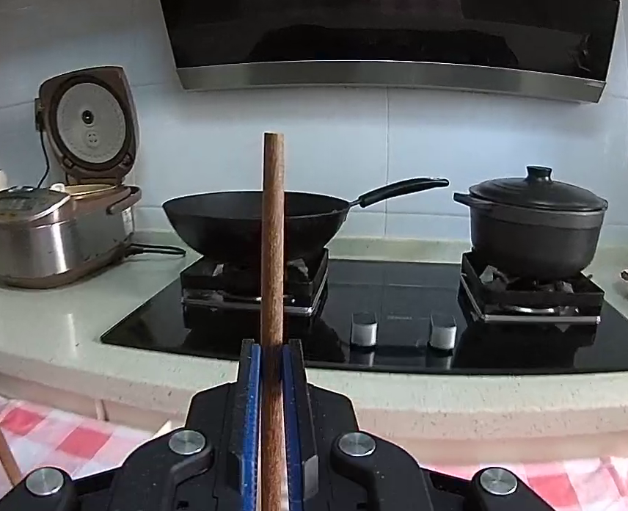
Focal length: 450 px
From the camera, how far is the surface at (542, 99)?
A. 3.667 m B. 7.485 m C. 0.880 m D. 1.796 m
C. 0.880 m
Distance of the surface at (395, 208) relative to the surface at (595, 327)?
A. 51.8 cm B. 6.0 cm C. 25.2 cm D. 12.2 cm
A. 51.8 cm
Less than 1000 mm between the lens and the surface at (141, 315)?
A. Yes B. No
A. Yes
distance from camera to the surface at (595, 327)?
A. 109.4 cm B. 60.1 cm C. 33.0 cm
B. 60.1 cm
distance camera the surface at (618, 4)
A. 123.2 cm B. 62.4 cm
B. 62.4 cm
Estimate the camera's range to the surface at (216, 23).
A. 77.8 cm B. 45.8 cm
A. 77.8 cm
